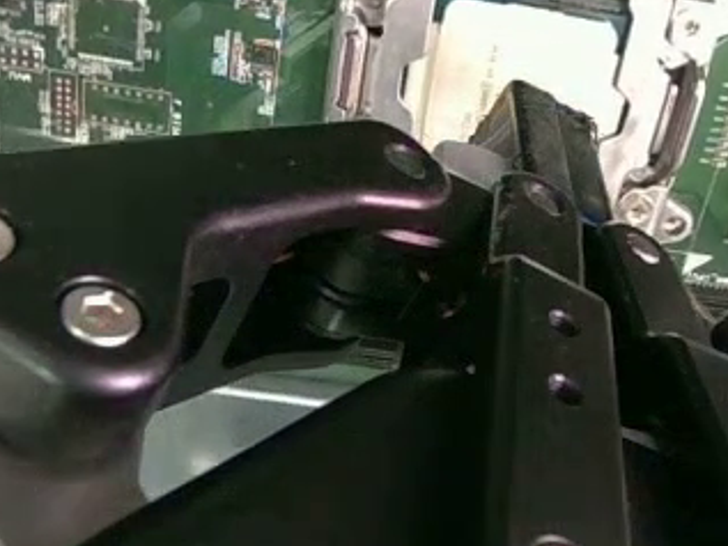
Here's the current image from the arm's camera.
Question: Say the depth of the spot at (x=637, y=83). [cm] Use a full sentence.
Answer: Measured from the camera, the spot at (x=637, y=83) is 19.7cm away.

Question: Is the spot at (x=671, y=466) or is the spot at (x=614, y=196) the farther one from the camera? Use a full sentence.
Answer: Seen from the camera, of the spot at (x=671, y=466) and the spot at (x=614, y=196) the further one is the spot at (x=614, y=196).

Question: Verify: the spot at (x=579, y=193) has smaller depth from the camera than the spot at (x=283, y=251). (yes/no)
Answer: No.

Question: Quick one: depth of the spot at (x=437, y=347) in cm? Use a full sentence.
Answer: The distance between the camera and the spot at (x=437, y=347) comes out to 10.6cm.

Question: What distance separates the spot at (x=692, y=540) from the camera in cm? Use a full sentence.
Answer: The photo places the spot at (x=692, y=540) at a depth of 8.2cm.

